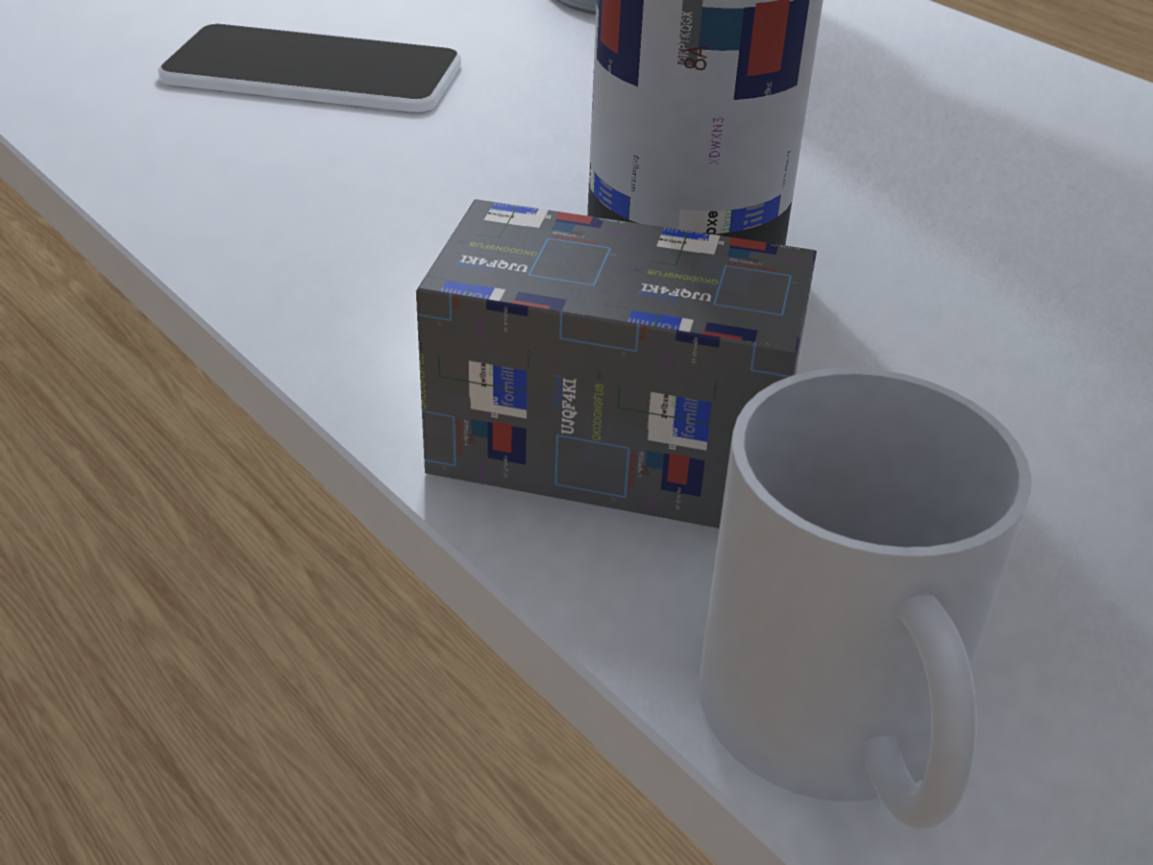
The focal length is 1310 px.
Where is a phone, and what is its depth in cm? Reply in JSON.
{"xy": [312, 68], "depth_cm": 72.1}
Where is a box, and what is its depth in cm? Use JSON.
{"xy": [601, 355], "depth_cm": 41.8}
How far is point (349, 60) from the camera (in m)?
0.732
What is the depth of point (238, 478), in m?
1.521
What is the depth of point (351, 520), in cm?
147.1
